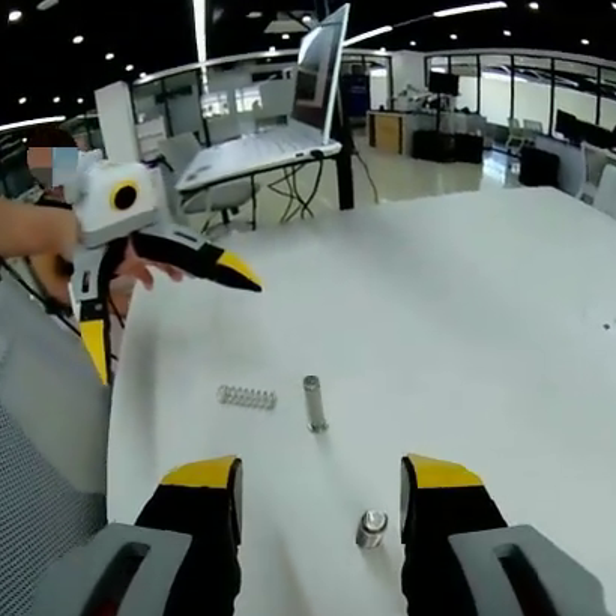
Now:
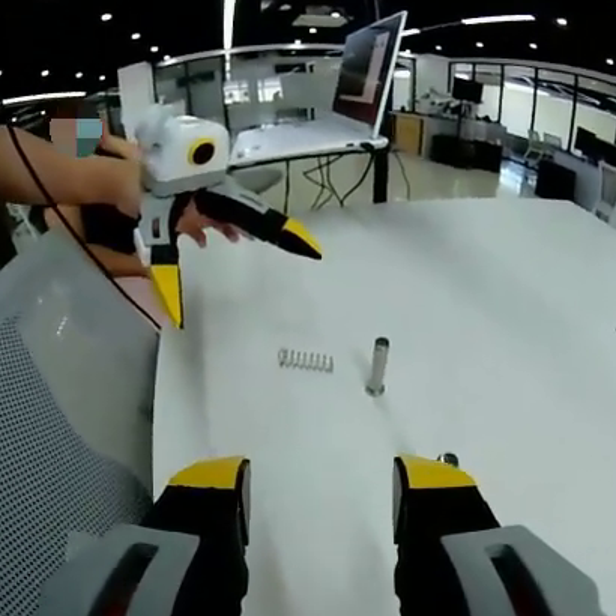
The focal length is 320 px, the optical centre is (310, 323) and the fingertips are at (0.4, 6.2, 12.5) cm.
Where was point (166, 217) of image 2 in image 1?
[96, 268]
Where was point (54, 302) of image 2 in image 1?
[15, 348]
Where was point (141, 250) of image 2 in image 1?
[74, 305]
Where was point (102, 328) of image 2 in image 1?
[60, 369]
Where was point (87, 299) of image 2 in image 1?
[42, 345]
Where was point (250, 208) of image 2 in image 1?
[184, 245]
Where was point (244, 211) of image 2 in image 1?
[179, 249]
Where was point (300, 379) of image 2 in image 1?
[241, 417]
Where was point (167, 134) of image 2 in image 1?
[89, 182]
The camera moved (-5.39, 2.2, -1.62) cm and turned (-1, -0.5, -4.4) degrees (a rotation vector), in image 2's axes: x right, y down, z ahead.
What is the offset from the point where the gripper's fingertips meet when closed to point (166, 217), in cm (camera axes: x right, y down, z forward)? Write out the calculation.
Same point in image 1: (96, 268)
Lens distortion: too large to triangulate
Estimated depth: about 23.5 cm
Right of the camera: about -12.0 cm
Down from the camera: about -8.8 cm
From the fingertips = (right, down, depth) - fingertips = (-12.0, -8.8, 23.5) - (0.4, 6.2, 12.5) = (-12.4, -15.0, 11.0) cm
Between the fingers? no
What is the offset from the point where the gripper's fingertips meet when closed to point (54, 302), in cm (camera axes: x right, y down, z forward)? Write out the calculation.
Same point in image 1: (15, 348)
Lens distortion: too large to triangulate
Estimated depth: about 20.9 cm
Right of the camera: about -22.0 cm
Down from the camera: about -1.8 cm
From the fingertips = (right, down, depth) - fingertips = (-22.0, -1.8, 20.9) - (0.4, 6.2, 12.5) = (-22.4, -8.0, 8.4) cm
Between the fingers? no
